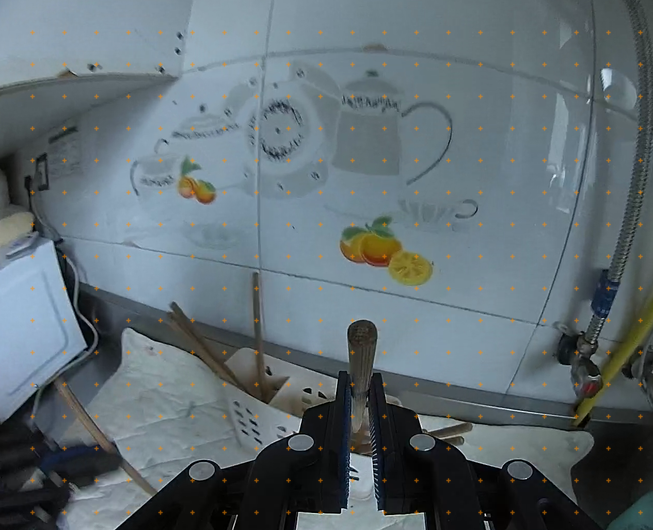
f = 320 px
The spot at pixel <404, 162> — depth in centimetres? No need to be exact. 28
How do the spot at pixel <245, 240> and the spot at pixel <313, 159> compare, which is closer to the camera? spot at pixel <313, 159>
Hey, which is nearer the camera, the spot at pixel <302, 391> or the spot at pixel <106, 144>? spot at pixel <302, 391>
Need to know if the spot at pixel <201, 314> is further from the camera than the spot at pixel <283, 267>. Yes
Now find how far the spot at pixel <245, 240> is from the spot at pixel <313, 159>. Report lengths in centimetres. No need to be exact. 13
